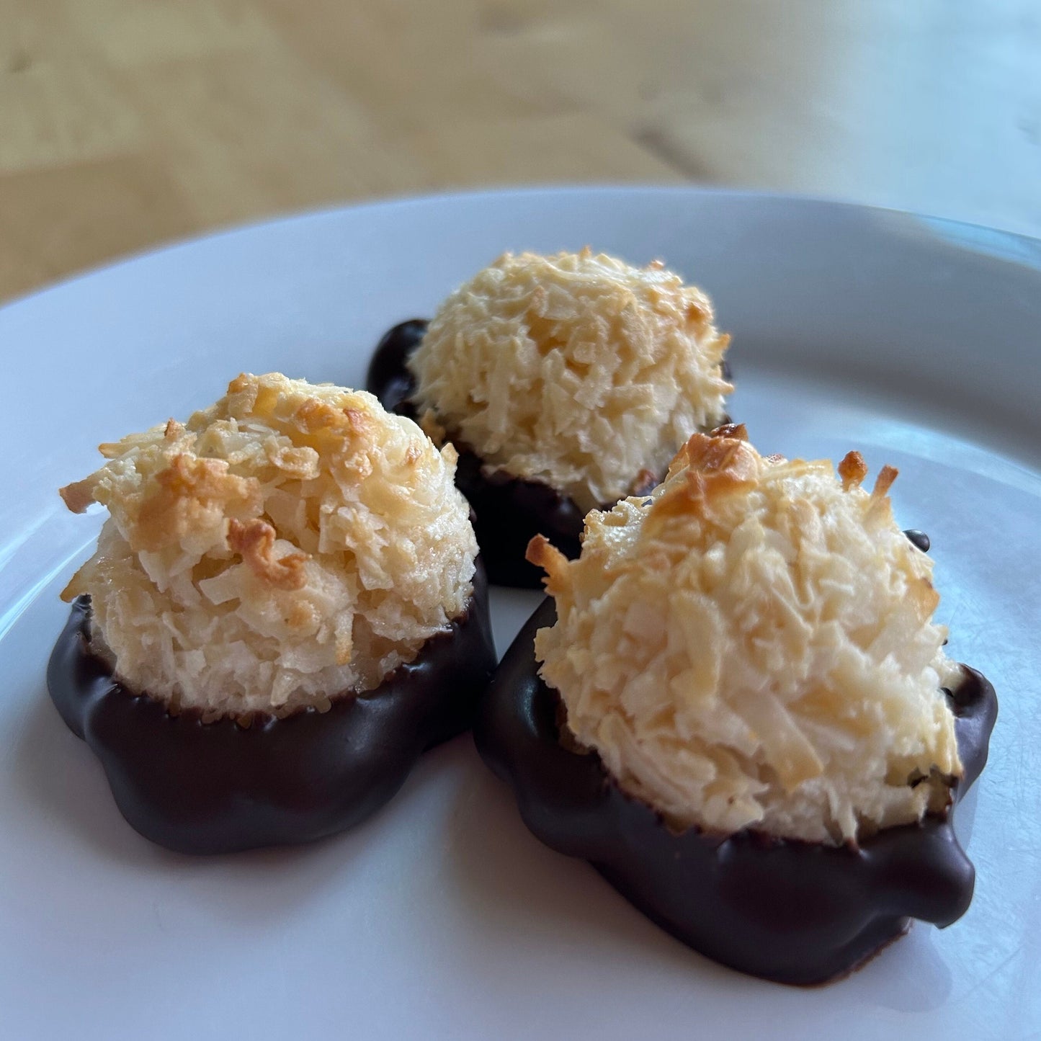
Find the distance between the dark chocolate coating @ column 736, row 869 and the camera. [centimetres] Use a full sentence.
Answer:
The range from the camera to the dark chocolate coating @ column 736, row 869 is 16.5 centimetres.
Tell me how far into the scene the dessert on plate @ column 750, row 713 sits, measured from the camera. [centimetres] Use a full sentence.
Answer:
The dessert on plate @ column 750, row 713 has a depth from the camera of 16.2 centimetres.
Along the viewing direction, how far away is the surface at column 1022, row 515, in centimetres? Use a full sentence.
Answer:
The surface at column 1022, row 515 appears at a camera distance of 22.0 centimetres.
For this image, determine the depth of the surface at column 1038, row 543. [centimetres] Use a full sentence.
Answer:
Relative to the camera, the surface at column 1038, row 543 sits at a depth of 21.5 centimetres.
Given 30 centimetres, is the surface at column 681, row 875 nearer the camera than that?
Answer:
Yep.
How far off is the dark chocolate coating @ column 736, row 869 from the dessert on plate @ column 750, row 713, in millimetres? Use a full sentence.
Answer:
The actual distance between the dessert on plate @ column 750, row 713 and the dark chocolate coating @ column 736, row 869 is close to 15 millimetres.
